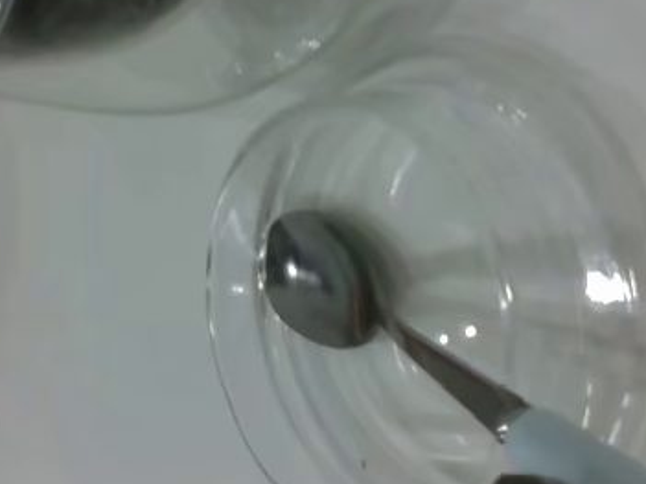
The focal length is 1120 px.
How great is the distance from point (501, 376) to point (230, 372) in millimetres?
77

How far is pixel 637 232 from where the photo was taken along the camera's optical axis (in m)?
0.167

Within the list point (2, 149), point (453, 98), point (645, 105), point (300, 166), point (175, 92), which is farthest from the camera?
point (2, 149)

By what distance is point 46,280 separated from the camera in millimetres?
311

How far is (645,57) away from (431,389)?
70mm

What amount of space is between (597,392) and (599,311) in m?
0.013

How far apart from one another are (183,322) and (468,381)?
0.090 metres

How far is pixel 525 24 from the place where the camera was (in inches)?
6.97

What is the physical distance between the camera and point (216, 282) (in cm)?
24.8

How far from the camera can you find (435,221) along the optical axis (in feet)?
0.643

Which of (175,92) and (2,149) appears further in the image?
(2,149)

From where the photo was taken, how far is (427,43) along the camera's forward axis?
0.191 metres

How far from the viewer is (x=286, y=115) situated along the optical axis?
8.74 inches

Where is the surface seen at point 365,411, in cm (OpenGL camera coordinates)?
(0.8, -3.3, -21.6)

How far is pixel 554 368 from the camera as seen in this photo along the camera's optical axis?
0.181 meters

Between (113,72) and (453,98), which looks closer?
(453,98)

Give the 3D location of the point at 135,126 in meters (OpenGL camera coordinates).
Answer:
(-0.045, 0.028, -0.266)

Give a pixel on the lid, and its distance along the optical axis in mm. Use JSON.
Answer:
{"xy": [459, 295], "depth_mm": 194}
